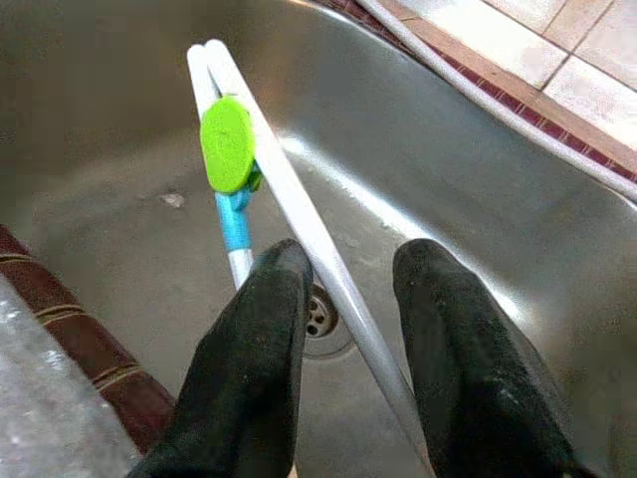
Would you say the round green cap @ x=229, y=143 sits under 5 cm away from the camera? no
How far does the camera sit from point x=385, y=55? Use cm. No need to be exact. about 34 cm
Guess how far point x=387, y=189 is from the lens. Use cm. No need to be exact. about 39 cm
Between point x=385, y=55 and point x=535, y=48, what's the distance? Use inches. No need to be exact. about 5 in
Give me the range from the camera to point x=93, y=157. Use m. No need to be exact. about 0.29 m
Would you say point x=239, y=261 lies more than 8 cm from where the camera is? yes
